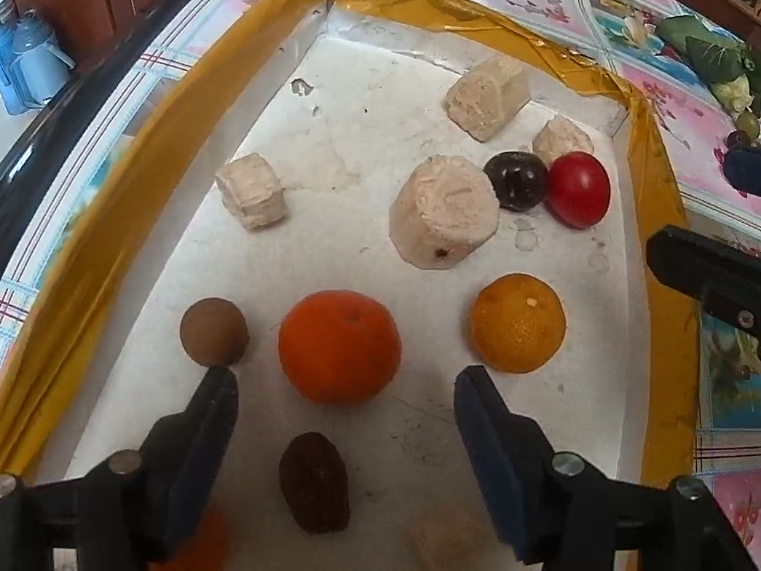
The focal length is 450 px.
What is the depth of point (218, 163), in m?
0.169
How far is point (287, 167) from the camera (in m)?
0.178
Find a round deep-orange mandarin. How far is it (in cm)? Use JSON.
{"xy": [338, 356], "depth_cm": 11.6}
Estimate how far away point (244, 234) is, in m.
0.161
